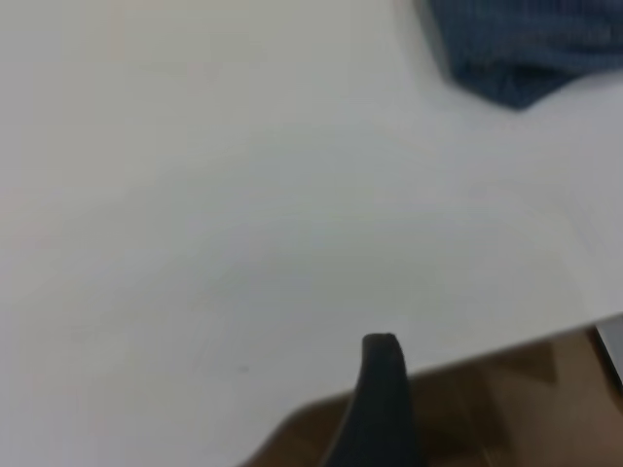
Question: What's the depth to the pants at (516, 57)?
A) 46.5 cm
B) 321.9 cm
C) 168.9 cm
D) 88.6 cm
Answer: A

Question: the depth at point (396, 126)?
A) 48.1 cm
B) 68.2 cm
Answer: A

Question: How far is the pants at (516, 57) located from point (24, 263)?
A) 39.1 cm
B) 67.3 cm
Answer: A

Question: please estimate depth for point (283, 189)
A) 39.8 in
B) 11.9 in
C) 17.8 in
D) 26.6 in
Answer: C

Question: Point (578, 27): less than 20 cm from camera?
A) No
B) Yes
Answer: A

